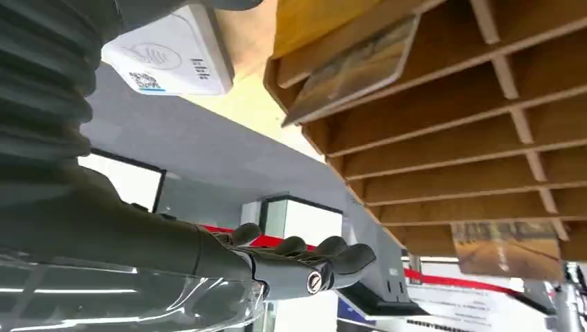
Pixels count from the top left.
**I want to know how far the card near [352, 69] is from the camera.
[a] 61 mm [b] 114 mm**
b

**how far away is the card near [352, 69] from the spot at [436, 145]
[a] 75 mm [b] 157 mm**
a

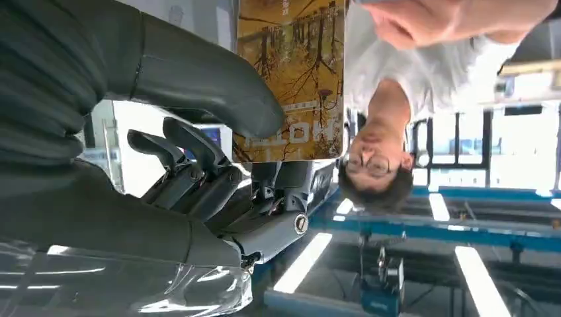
**I want to know how far the spot at [332, 247] is from the camera.
[a] 3828 mm [b] 7743 mm**
a

**how far away is the spot at [436, 279] from the spot at [352, 272]
[a] 1404 mm [b] 606 mm [c] 923 mm**
c

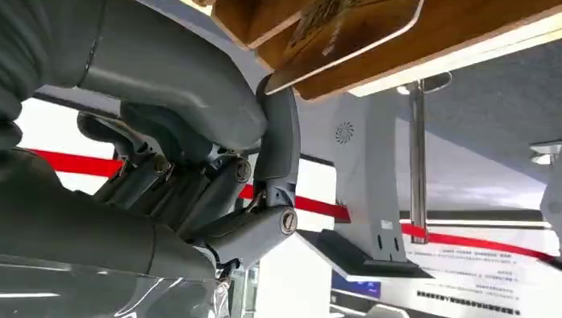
**I want to know how far the spot at [467, 267] is from the camera.
[a] 16302 mm [b] 25346 mm [c] 6744 mm [d] 10486 mm**
c

**how far away is the spot at [361, 182] from the spot at [519, 304]
[a] 18147 mm [b] 6545 mm [c] 3931 mm [d] 10899 mm**
b

